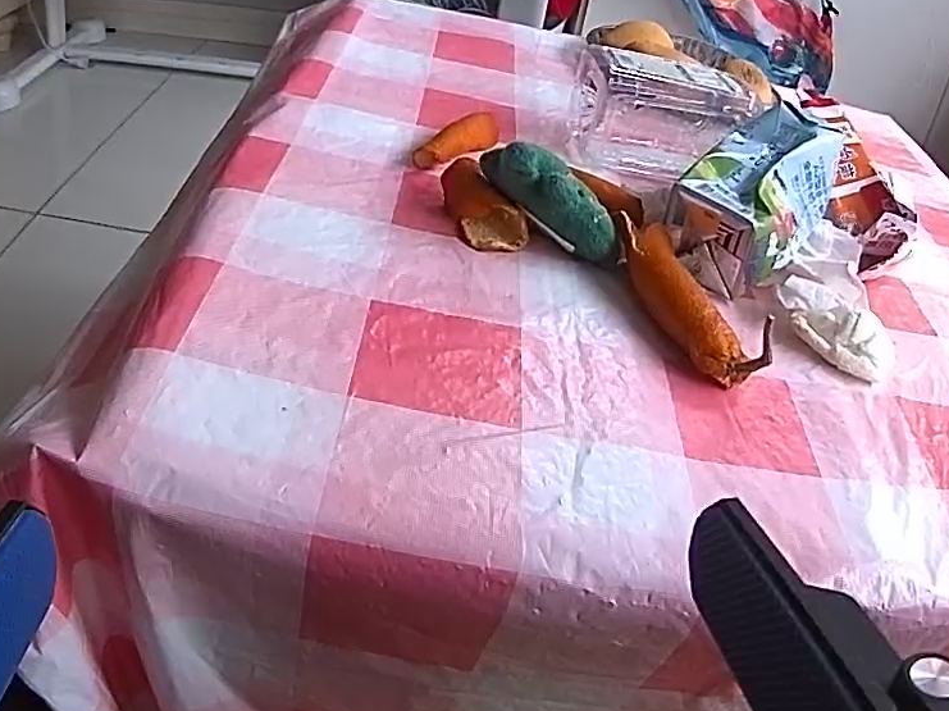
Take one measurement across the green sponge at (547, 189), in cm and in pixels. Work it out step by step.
Actual span ≈ 6.4 cm
Edges: (501, 148), (618, 254)
Span in the image = √((618 - 501)² + (254 - 148)²) = 158 px
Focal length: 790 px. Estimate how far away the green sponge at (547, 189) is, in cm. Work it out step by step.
Depth = focal length × actual span / span in the image = 790 × 6.4 / 158 = 32.0 cm
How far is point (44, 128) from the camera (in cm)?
125.9
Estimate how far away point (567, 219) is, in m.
0.309
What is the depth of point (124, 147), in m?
1.238
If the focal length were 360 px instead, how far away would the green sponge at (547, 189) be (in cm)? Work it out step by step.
Depth = focal length × actual span / span in the image = 360 × 6.4 / 158 = 14.6 cm
